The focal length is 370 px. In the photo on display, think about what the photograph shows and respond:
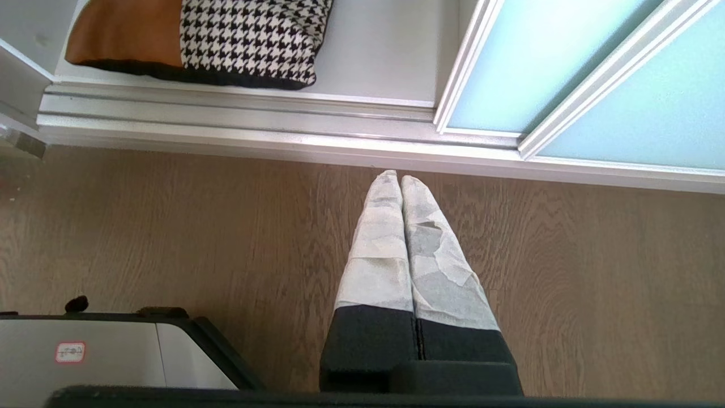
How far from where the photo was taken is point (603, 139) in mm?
569

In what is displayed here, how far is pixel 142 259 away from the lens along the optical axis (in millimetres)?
684

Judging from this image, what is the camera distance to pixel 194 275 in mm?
678

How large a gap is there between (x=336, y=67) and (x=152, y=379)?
57.3 cm

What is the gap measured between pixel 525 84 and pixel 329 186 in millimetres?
391

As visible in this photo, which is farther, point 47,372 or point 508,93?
point 508,93

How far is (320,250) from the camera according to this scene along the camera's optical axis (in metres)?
0.69

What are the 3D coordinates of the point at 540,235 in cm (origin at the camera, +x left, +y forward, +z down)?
(-34.7, 70.7, 6.2)

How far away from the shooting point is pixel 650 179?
701 millimetres

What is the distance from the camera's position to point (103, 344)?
40.6 cm

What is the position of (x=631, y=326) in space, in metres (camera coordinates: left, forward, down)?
(-0.510, 0.678, 0.232)

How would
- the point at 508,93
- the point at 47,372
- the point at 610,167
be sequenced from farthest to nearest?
the point at 610,167 > the point at 508,93 > the point at 47,372

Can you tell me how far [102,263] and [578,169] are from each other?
917mm

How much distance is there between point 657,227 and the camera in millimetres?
720

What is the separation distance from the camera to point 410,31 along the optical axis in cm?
70.4

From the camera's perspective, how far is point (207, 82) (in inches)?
24.75

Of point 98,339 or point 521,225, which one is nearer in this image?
point 98,339

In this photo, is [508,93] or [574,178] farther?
[574,178]

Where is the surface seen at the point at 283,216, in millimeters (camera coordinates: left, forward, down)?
(155, 707, 25)

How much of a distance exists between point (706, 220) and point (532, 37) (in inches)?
25.12

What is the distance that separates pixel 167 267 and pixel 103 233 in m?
0.15

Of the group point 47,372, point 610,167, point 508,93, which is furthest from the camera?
point 610,167

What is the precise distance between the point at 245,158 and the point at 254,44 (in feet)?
0.78
